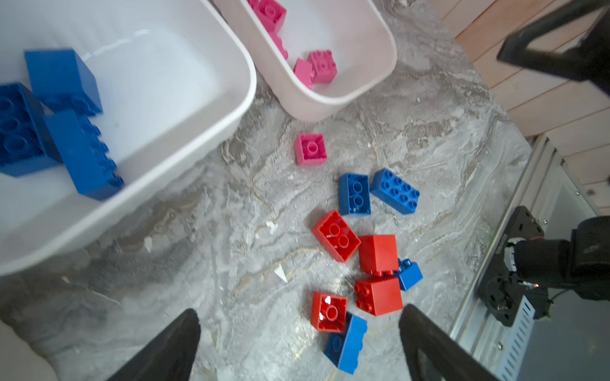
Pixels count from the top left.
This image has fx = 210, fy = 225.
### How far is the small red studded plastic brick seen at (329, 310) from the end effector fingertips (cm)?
15.3 centimetres.

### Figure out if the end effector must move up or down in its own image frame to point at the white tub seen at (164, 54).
Up.

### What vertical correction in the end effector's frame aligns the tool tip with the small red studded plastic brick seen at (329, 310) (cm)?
Down 11.7 centimetres.

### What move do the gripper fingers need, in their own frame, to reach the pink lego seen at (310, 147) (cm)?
Right 1.7 centimetres, up 2.1 centimetres, forward 19.6 centimetres.

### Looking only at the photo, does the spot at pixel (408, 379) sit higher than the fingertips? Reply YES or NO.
NO.

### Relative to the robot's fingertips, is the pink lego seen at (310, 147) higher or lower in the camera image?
Higher.

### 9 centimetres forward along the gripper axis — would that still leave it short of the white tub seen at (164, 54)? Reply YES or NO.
YES.

